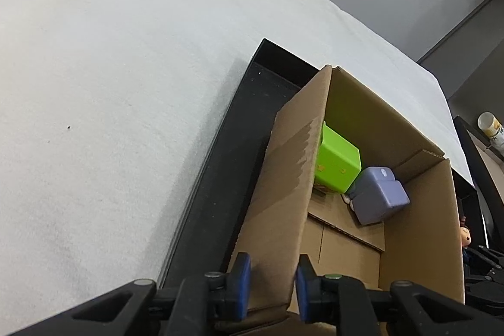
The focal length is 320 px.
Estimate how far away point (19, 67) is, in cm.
20.5
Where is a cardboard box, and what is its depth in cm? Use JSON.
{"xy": [419, 234], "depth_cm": 26.6}
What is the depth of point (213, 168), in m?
0.267
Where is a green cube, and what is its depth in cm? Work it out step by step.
Pixel: (337, 160)
Edges: (334, 192), (343, 138)
Size in the image = √((343 − 334)² + (192 − 138)²) = 55 px
Physical size ≈ 4.8 cm
Distance from the camera = focal length × physical size / size in the image = 320 × 4.8 / 55 = 27.9 cm
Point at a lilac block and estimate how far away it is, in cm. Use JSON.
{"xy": [378, 196], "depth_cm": 28.8}
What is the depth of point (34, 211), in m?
0.172
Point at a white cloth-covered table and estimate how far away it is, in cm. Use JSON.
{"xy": [61, 91], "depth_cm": 22.1}
